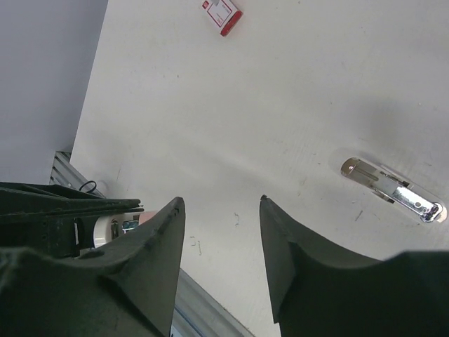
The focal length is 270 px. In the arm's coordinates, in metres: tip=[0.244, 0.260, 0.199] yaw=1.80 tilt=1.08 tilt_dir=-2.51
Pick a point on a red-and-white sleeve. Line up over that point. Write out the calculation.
Red-and-white sleeve: pixel (223, 15)
Where the gripper would land: (325, 195)
Error right in the picture ≈ -0.127 m
Error up in the picture ≈ 0.245 m
Picture right, in the arm's axes = (cos(yaw), sin(yaw)) = (cos(1.80), sin(1.80)) = (-0.227, 0.974)
Picture up, in the arm's axes = (-sin(yaw), cos(yaw)) = (-0.974, -0.227)
Move = error right × picture right + error up × picture up = -0.127 × (-0.227, 0.974) + 0.245 × (-0.974, -0.227) = (-0.210, -0.179) m
New position = tip + move = (0.244, 0.260) + (-0.210, -0.179) = (0.034, 0.081) m
Distance to move = √((-0.210)² + (-0.179)²) = 0.276 m
Lined up before the move (within 0.02 m)? 0.276 ≥ 0.02, so no
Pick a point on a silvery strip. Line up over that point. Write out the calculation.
Silvery strip: pixel (390, 188)
Where the gripper would land: (325, 195)
Error right in the picture ≈ 0.062 m
Error up in the picture ≈ 0.008 m
Picture right, in the arm's axes = (cos(yaw), sin(yaw)) = (cos(1.80), sin(1.80)) = (-0.227, 0.974)
Picture up, in the arm's axes = (-sin(yaw), cos(yaw)) = (-0.974, -0.227)
Move = error right × picture right + error up × picture up = 0.062 × (-0.227, 0.974) + 0.008 × (-0.974, -0.227) = (-0.022, 0.059) m
New position = tip + move = (0.244, 0.260) + (-0.022, 0.059) = (0.222, 0.319) m
Distance to move = √((-0.022)² + 0.059²) = 0.063 m
Lined up before the move (within 0.02 m)? 0.063 ≥ 0.02, so no
